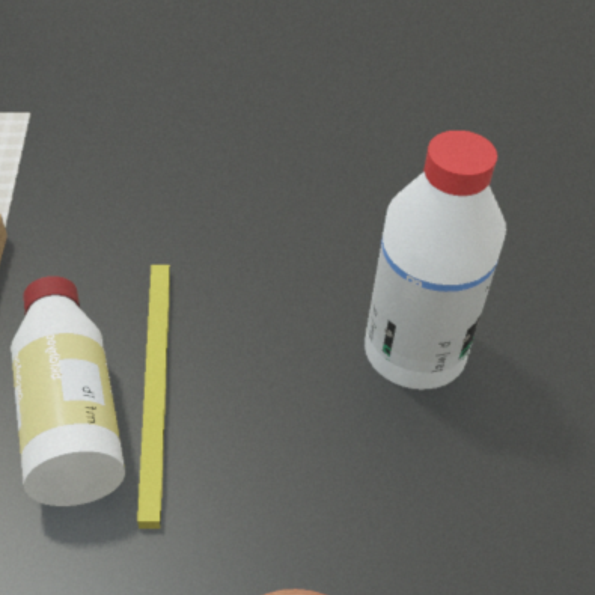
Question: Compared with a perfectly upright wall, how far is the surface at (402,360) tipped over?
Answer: 0 deg

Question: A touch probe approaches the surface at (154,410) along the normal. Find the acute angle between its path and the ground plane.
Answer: 90 deg

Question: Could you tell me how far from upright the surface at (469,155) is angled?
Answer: 90 deg

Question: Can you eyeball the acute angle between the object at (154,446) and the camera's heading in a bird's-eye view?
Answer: 7 deg

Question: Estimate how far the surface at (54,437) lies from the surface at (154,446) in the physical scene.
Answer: 62 millimetres

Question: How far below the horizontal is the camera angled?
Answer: 49 deg

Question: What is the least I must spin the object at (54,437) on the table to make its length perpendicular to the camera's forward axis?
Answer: 75 deg

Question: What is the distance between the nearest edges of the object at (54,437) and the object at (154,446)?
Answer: 10 millimetres

